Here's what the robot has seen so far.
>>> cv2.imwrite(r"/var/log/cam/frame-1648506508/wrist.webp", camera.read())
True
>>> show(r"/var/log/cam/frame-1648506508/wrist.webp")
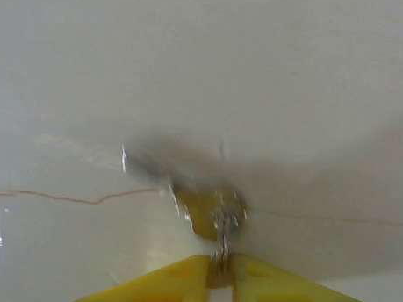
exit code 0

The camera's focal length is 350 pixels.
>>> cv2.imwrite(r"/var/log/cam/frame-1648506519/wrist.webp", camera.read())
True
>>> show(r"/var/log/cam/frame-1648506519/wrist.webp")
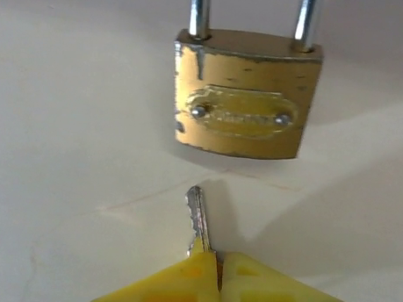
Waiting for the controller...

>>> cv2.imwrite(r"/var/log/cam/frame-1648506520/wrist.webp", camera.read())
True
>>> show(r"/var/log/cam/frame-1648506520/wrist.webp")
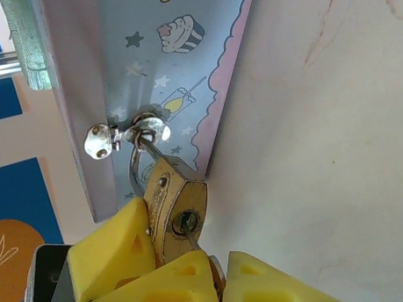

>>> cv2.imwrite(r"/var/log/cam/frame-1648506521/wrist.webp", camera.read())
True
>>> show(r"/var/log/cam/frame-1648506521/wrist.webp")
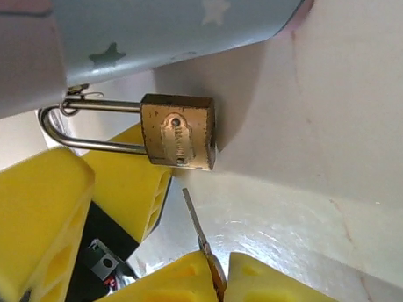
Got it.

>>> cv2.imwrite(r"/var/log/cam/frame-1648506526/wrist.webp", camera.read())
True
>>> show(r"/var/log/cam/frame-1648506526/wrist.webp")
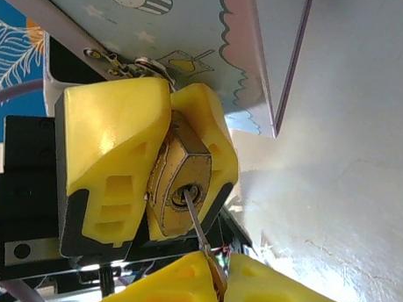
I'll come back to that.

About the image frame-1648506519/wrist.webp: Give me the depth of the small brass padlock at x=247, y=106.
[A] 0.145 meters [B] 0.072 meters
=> B
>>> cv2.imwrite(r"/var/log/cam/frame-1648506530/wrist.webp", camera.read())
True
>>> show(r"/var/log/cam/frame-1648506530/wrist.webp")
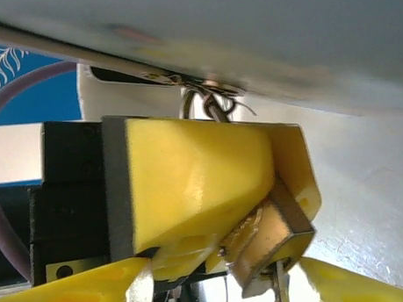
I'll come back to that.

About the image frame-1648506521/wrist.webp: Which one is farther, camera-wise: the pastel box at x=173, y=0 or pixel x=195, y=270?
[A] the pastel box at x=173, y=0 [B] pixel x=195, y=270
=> B
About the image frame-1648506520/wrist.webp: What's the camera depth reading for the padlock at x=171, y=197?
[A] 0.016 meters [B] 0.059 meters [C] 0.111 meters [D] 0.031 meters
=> C
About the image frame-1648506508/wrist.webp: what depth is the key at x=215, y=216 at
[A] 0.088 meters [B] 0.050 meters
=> A
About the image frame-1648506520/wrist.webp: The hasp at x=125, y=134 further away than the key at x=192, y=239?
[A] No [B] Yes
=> B
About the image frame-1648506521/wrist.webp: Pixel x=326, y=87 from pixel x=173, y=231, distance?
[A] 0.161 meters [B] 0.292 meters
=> A
